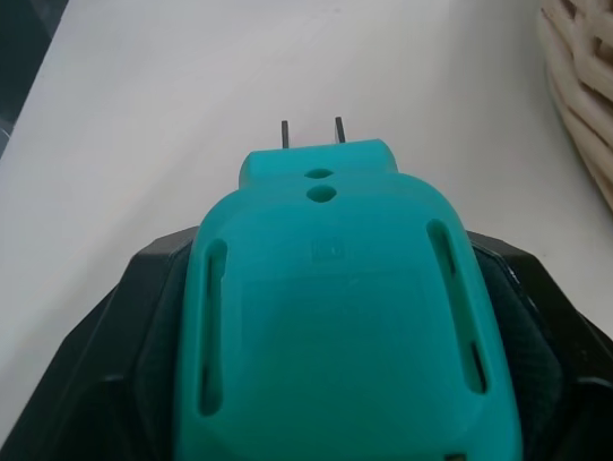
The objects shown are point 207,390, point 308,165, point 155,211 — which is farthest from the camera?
point 155,211

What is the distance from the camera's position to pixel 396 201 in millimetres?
76

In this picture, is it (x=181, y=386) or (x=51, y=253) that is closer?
(x=181, y=386)

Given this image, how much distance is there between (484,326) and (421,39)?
0.130 meters

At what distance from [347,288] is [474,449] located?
1.04 inches

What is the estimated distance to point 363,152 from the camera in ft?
0.311

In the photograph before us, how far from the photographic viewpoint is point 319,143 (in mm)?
137

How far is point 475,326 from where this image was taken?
6.5cm

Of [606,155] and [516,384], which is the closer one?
[516,384]

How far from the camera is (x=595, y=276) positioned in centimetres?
11.2

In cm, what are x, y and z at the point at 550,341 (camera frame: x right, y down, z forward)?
(3.2, 1.5, 6.0)

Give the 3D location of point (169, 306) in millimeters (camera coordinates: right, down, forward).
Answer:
(-20, 11, 66)

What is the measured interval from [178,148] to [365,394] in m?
0.104

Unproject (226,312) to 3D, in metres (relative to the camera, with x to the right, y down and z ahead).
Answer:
(-0.011, 0.012, 0.064)

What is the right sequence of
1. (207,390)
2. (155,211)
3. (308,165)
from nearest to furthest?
(207,390), (308,165), (155,211)

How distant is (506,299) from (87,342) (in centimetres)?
6.2

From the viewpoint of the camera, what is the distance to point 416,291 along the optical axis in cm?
6.6

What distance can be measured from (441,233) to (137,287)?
1.93 inches

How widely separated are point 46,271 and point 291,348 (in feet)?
0.283

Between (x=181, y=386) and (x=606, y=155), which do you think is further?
(x=606, y=155)

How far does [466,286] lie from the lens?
6.7 centimetres

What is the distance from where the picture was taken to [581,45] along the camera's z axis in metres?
0.104

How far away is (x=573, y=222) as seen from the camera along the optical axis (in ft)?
0.388
